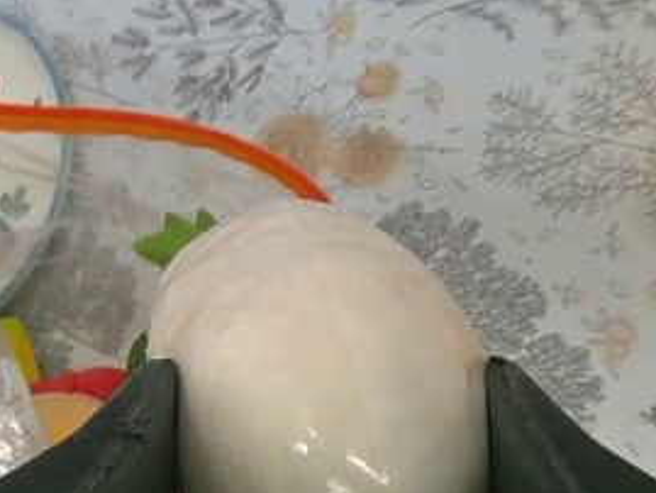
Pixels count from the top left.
How much distance separates the camera from point (x=454, y=208)? (in cm) Just the number.
43.0

Find the white oblong toy vegetable and give the pixel.
(x=318, y=350)

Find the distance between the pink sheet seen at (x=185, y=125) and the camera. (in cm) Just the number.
not in this picture

